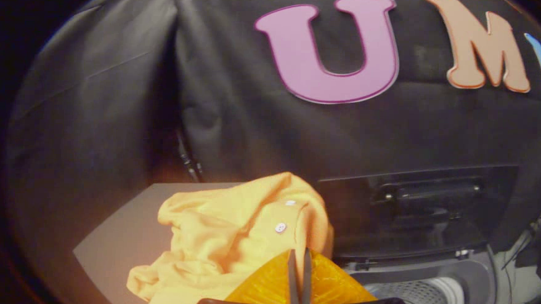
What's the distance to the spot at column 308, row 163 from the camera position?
48 cm
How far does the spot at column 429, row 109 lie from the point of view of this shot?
30 cm
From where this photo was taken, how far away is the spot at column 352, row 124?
39 cm
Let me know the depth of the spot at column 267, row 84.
43 cm
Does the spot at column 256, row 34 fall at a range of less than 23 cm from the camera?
No
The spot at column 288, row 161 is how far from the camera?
51 cm
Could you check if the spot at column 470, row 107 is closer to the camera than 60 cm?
Yes
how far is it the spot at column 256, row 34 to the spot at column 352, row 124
31 cm
